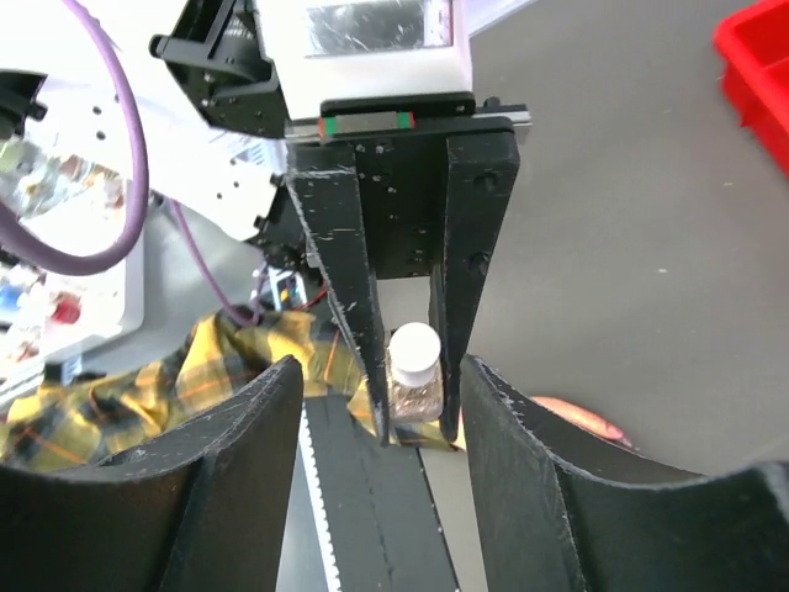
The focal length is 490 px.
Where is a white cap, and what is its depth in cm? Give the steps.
Pixel: (414, 345)
Edges: (388, 348), (438, 360)
Size in pixels = sqrt((438 - 388)^2 + (360 - 348)^2) = 51 px
Actual size: about 1.6 cm
Distance from the camera = focal length * actual size / size in pixels = 490 * 1.6 / 51 = 15.4 cm
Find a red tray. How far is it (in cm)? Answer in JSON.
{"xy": [752, 40], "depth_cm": 44.7}
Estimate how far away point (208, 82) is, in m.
0.241
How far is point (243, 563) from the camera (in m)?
0.087
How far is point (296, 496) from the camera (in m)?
0.523
